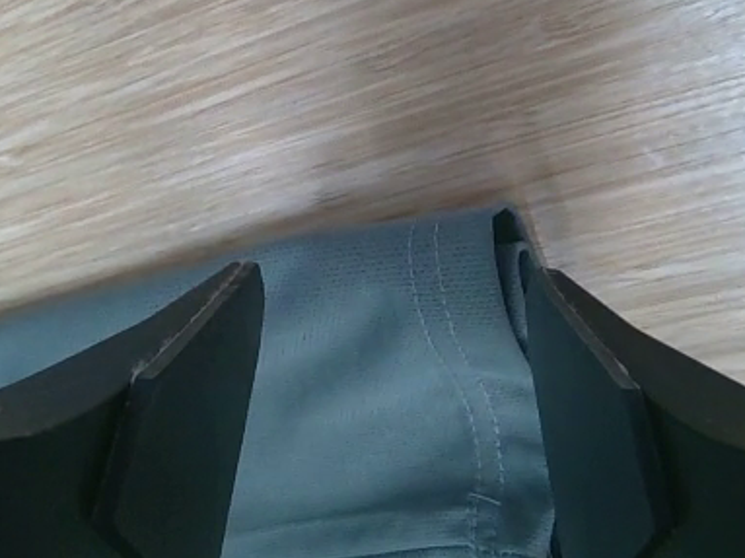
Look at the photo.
<question>Give the distance from the end effector fingertips to the cloth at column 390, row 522. I need it in inches. Just the number.</question>
<answer>3</answer>
